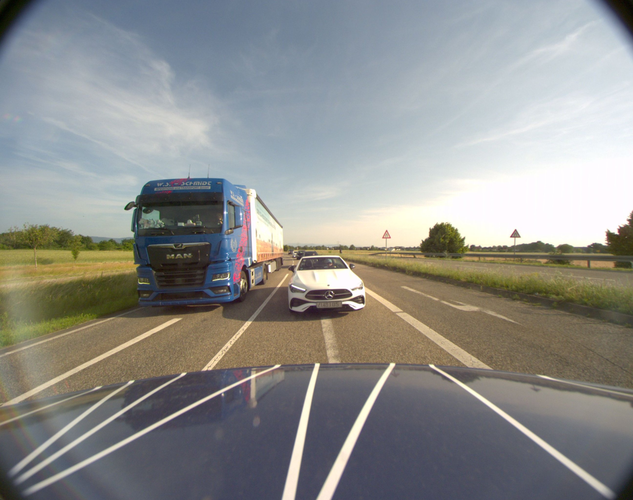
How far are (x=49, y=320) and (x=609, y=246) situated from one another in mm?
33547

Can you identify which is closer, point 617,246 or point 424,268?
point 424,268

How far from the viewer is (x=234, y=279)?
244 inches

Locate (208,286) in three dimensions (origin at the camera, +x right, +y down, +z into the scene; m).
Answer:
(-2.75, 0.86, 5.60)

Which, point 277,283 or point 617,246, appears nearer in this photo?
point 277,283

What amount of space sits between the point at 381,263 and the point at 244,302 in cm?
1339

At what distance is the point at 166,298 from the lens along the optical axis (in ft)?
18.1

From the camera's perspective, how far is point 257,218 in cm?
920

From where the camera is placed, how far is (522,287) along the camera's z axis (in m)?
6.81

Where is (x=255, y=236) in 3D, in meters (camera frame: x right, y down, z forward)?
(-2.42, -0.61, 8.58)

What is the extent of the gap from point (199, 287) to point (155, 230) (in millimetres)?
1836

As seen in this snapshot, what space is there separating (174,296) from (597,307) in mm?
9599

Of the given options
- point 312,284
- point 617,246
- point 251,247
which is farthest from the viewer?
point 617,246

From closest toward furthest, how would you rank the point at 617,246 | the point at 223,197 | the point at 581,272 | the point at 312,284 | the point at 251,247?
the point at 312,284
the point at 223,197
the point at 251,247
the point at 581,272
the point at 617,246

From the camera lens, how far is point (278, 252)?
17011 millimetres

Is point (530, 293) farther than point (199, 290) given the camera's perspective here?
Yes

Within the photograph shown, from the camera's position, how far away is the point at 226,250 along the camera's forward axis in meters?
5.78

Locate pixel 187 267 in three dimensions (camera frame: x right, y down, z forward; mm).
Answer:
(-3247, 371, 5538)

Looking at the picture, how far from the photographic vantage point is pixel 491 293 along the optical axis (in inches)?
279

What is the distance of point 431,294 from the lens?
7788 mm

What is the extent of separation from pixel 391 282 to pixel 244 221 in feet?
23.5

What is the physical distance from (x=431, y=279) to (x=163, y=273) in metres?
10.5

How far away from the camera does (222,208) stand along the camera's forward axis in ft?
19.1
